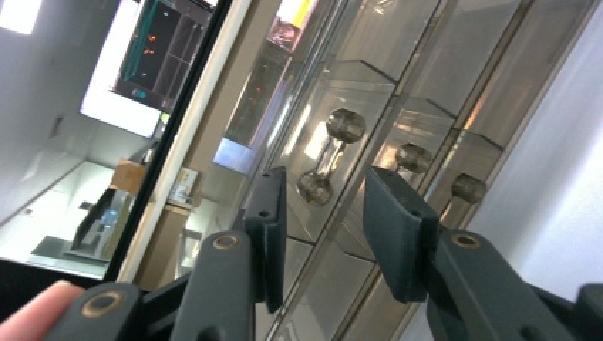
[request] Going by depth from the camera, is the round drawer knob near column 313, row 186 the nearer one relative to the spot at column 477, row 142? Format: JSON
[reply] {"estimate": true}
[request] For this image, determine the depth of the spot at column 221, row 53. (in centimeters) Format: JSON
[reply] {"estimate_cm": 143}
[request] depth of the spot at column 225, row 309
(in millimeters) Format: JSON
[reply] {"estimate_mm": 52}
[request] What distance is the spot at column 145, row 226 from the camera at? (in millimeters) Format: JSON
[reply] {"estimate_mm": 1420}
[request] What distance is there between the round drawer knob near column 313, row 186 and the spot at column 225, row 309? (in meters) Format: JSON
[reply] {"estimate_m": 0.06}
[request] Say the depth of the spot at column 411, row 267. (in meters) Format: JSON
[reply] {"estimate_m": 0.07}
